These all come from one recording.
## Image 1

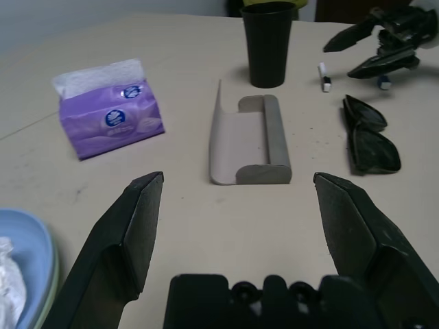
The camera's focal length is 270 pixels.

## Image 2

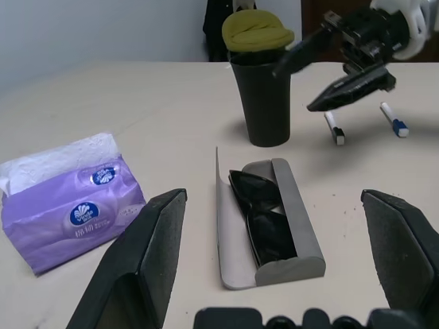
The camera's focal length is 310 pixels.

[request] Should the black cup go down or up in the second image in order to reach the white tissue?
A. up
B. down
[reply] B. down
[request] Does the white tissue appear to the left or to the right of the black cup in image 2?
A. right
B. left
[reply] B. left
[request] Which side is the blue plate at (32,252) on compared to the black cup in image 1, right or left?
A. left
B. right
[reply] A. left
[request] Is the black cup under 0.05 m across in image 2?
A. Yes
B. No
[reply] B. No
